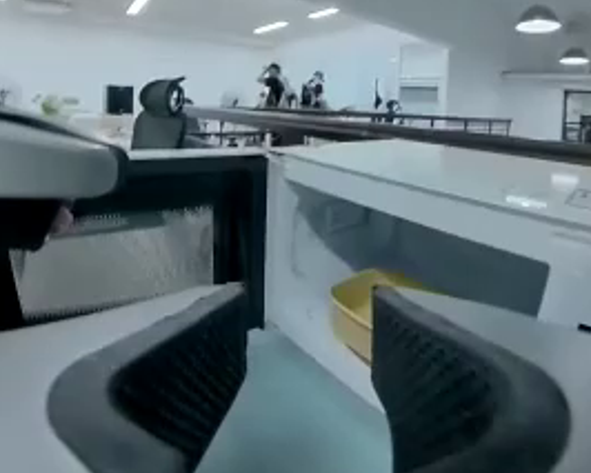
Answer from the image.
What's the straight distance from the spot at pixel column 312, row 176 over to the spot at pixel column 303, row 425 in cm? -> 24.7 cm.
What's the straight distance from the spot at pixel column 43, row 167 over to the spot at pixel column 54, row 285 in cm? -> 25.3 cm.
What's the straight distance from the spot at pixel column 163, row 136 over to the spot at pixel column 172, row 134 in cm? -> 5.8 cm.
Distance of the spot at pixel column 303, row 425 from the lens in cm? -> 33.7 cm.
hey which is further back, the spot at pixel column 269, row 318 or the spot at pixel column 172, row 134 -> The spot at pixel column 172, row 134.
